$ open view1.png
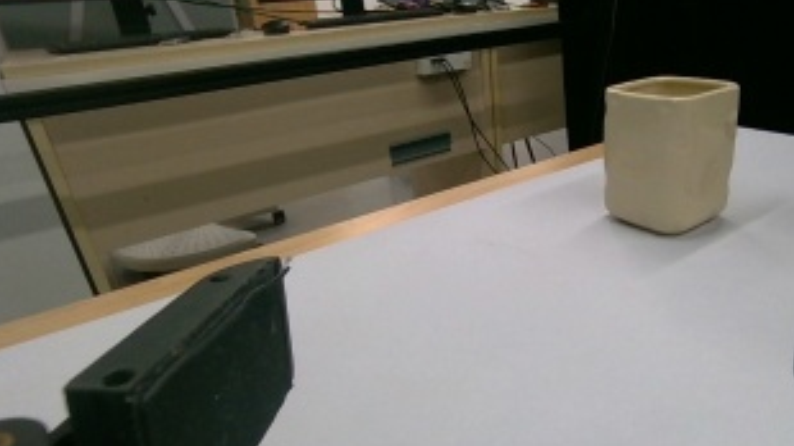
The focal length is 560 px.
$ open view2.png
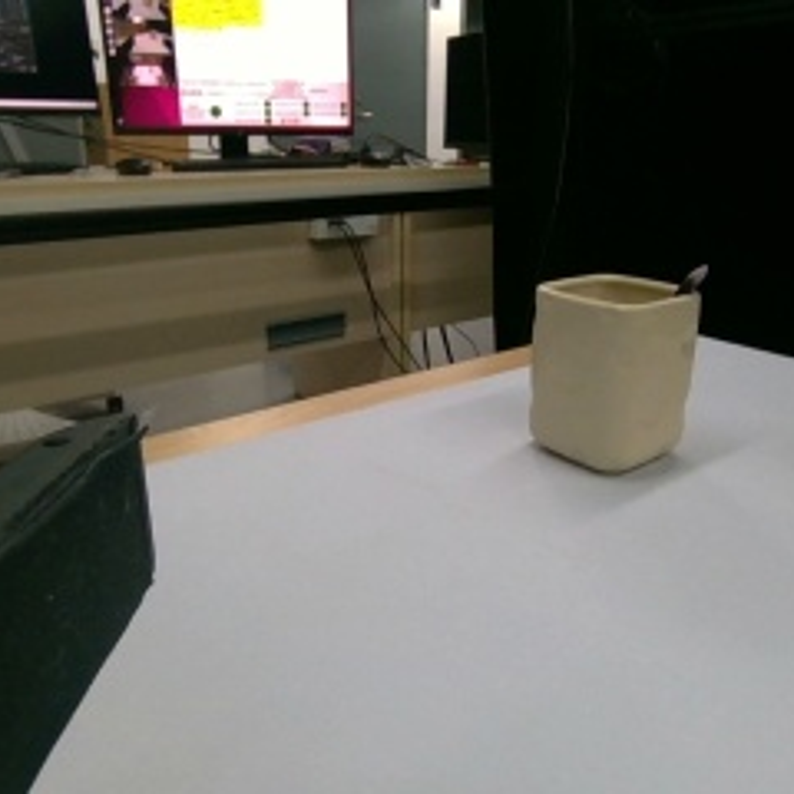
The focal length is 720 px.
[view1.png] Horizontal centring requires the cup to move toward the left.
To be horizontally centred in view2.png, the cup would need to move left.
